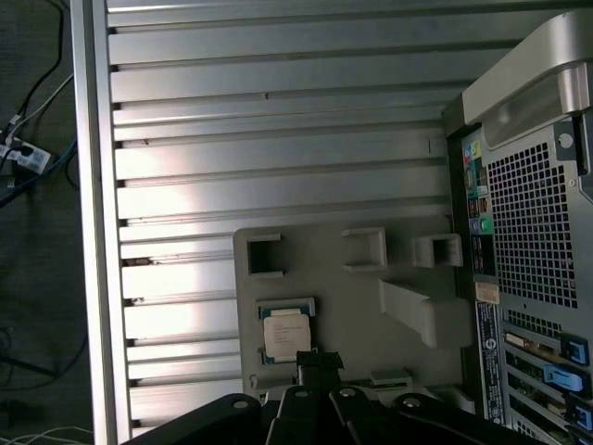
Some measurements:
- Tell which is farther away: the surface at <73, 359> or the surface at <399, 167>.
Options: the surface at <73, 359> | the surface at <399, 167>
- the surface at <73, 359>
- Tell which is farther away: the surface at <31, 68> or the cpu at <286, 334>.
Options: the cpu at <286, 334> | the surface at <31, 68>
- the surface at <31, 68>
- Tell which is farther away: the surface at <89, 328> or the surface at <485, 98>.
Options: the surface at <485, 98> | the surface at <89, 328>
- the surface at <89, 328>
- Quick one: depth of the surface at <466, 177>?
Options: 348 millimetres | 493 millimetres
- 348 millimetres
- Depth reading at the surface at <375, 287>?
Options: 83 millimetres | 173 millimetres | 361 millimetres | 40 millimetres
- 361 millimetres
